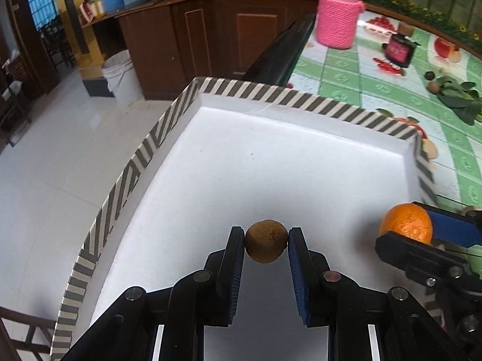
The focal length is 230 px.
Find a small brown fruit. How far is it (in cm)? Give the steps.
Location: (266, 238)
Opposite edges: (266, 219), (266, 263)
Span in pixels = 263 − 219 = 44 px
Actual span ≈ 2.4 cm
Depth = focal length × actual span / span in pixels = 230 × 2.4 / 44 = 12.5 cm
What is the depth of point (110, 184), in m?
1.072
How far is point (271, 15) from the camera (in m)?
0.981
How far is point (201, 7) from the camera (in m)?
0.949
